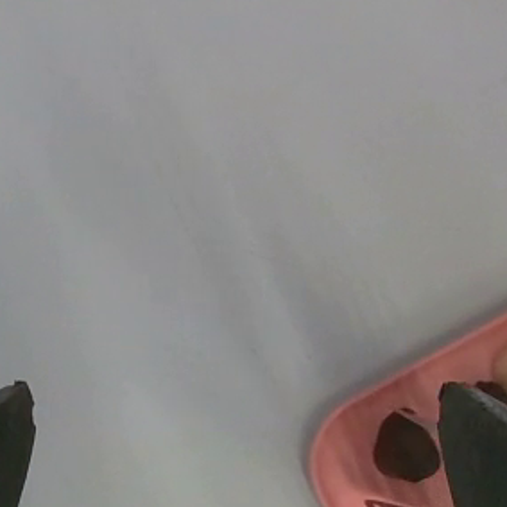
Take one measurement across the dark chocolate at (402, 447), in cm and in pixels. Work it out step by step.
True size: about 3.3 cm
Edge pixels: (387, 416), (419, 480)
Apparent size = sqrt((419 - 387)^2 + (480 - 416)^2) = 72 px
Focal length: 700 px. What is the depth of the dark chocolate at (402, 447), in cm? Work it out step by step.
Distance from the camera = focal length * true size / apparent size = 700 * 3.3 / 72 = 32.1 cm
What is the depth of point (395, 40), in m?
0.35
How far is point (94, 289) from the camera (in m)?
0.34
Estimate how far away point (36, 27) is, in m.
0.34
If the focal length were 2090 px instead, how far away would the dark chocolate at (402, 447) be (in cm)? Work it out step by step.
Distance from the camera = focal length * true size / apparent size = 2090 * 3.3 / 72 = 95.8 cm
